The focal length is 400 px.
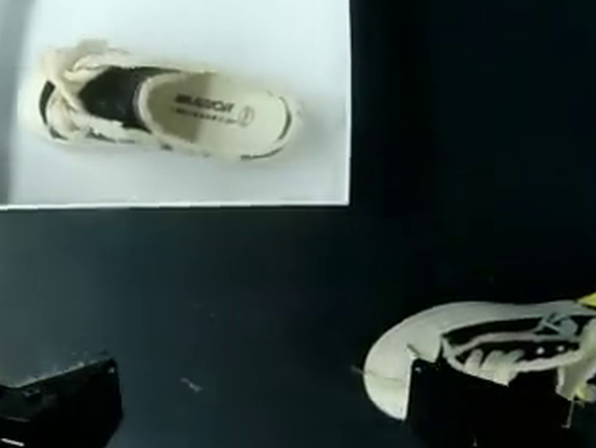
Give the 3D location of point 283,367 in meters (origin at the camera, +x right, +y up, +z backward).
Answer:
(-0.011, -0.131, -0.351)

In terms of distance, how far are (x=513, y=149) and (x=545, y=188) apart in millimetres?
53

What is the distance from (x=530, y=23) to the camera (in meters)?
0.333

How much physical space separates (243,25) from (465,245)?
0.931 feet

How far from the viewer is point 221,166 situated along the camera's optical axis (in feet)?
1.119

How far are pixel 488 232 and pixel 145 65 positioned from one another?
31.9 cm

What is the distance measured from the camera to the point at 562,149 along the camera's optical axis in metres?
0.340

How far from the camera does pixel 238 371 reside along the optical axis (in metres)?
0.352

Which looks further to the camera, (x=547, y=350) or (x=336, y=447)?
(x=336, y=447)

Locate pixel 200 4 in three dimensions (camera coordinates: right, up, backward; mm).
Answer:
(-88, 208, -331)

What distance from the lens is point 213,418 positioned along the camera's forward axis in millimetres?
355

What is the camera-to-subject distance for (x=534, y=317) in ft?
1.018

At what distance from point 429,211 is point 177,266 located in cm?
23.0

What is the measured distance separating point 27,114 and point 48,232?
12.0 cm

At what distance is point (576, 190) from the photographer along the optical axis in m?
0.342

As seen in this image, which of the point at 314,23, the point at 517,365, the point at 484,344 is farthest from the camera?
the point at 314,23

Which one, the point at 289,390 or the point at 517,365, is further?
the point at 289,390

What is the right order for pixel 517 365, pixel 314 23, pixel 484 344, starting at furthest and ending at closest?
pixel 314 23 > pixel 484 344 > pixel 517 365

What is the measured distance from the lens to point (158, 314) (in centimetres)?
34.8

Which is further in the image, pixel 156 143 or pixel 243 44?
pixel 243 44

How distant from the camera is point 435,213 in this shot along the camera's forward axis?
13.51 inches

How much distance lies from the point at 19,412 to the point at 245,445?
35.1 centimetres

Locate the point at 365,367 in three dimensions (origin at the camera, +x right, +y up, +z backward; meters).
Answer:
(0.062, -0.127, -0.339)
